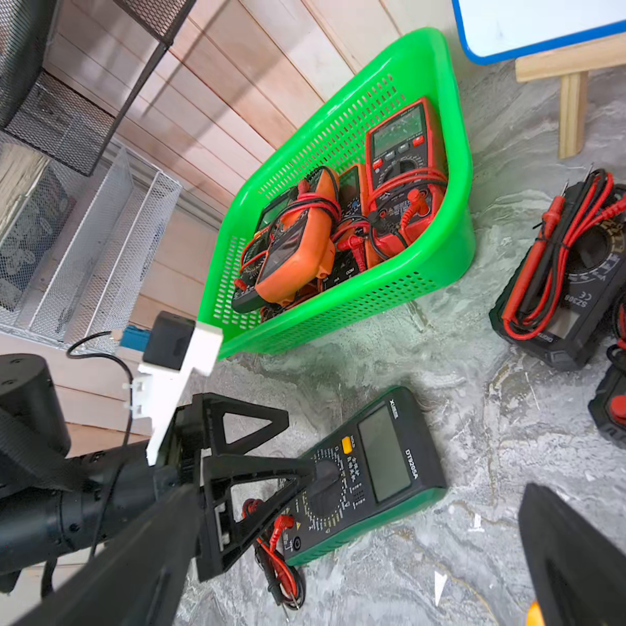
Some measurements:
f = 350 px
Which of right or left would make the claim 'the orange multimeter seen at x=296, y=255 isn't on the gripper's ___' a lie, judging by the camera view? Answer in JSON.
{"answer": "left"}
To protect a centred gripper from the green basket seen at x=410, y=72, on which side should a bumper pad go, right or left? Answer in JSON.
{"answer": "right"}
